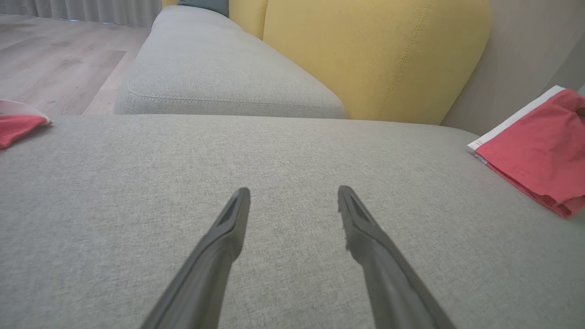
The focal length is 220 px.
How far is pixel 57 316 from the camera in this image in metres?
0.099

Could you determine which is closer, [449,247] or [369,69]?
[449,247]

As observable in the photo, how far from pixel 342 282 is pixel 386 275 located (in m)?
0.091

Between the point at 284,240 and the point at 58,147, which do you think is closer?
the point at 284,240

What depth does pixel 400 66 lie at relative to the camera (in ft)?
1.766

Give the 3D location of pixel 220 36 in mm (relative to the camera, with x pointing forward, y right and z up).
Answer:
(863, -282, 541)

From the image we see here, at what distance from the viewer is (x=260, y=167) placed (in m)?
0.220

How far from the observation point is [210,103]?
45.7cm

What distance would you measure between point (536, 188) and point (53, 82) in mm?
1816

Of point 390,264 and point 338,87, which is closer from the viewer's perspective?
point 390,264

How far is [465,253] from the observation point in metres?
0.184

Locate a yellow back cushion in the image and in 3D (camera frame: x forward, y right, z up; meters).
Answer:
(365,55), at (0.606, 0.203, 0.328)

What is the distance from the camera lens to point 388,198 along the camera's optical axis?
0.716 feet

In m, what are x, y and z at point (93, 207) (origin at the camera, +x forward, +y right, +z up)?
(0.149, -0.137, -0.023)

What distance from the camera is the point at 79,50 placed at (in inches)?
61.18

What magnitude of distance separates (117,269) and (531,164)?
1.660 feet

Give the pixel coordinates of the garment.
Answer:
(534, 146)

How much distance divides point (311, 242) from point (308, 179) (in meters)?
0.072

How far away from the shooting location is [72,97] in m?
1.002
